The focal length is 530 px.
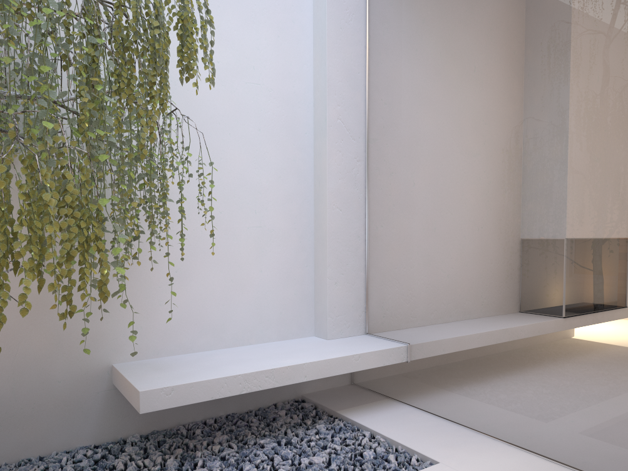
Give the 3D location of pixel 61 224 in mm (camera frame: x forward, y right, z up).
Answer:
(1665, -652, 23)

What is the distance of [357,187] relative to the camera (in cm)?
364

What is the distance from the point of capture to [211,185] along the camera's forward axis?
2769 mm

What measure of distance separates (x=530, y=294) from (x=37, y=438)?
254cm

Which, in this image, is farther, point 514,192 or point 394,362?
point 394,362

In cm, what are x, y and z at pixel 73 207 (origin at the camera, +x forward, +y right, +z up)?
(172, -64, 7)

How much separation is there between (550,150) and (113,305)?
2.40 meters

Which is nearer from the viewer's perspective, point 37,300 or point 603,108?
point 603,108

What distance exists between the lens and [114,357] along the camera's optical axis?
3.19m

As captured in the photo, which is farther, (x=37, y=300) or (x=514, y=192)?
(x=37, y=300)

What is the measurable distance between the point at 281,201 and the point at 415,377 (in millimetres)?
1430

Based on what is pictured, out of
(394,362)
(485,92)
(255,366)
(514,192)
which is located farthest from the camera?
(394,362)

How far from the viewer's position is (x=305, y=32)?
145 inches

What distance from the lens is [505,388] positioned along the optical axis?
2466mm

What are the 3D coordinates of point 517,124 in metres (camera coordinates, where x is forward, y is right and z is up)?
(2.43, 0.95, 0.55)

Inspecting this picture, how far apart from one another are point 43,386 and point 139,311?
1.76 feet

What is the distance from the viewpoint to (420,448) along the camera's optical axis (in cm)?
253

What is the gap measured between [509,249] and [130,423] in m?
2.27

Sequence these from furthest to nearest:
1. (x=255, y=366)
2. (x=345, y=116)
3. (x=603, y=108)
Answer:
(x=345, y=116)
(x=255, y=366)
(x=603, y=108)

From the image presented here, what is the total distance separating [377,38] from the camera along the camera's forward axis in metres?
3.55

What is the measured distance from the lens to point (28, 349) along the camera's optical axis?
9.97ft

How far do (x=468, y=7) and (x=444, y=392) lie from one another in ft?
6.93

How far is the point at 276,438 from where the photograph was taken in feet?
9.76
